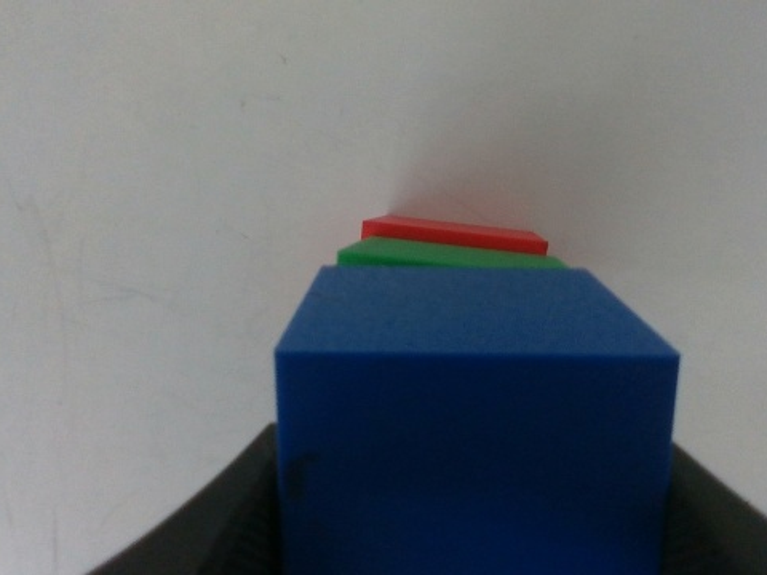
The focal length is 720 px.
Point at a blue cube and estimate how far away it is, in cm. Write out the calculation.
Location: (472, 417)
Edges: (277, 419), (671, 419)
Apparent span = 671 − 277 = 394 px
Physical span ≈ 5.0 cm
Distance = focal length × physical span ÷ apparent span = 720 × 5.0 ÷ 394 = 9.1 cm
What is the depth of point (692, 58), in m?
0.230
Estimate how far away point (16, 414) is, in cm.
24.5
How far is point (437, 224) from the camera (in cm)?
23.2
